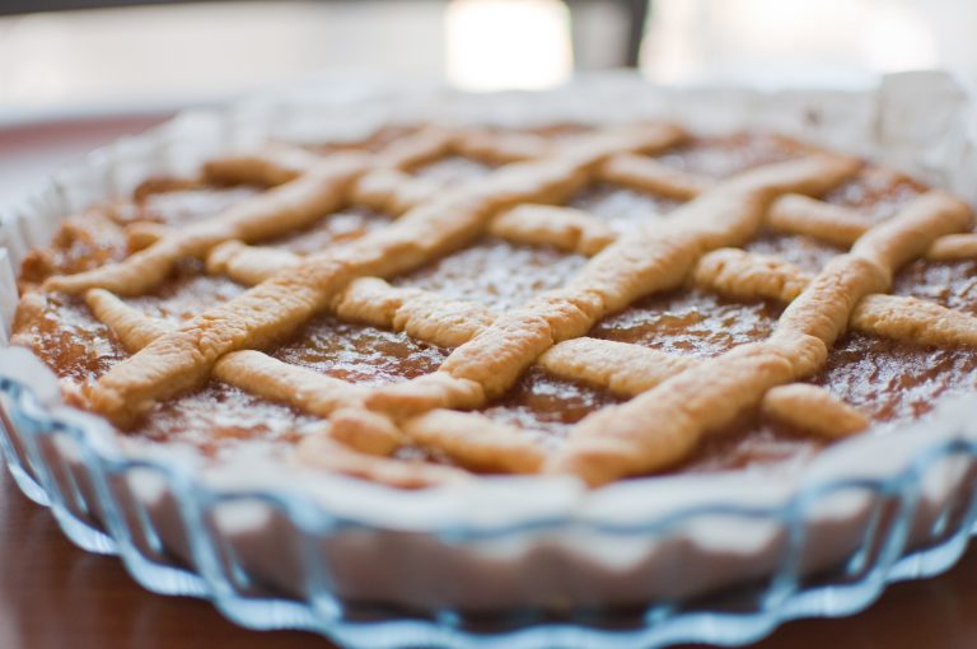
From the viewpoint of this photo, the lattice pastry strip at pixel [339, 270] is 37.7 centimeters away.
